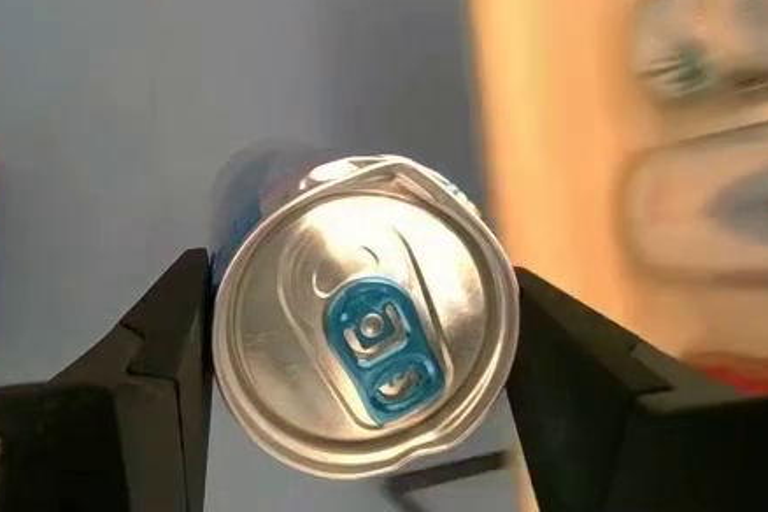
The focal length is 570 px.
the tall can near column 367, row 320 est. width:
1.9 inches
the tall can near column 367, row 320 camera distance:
4.0 inches
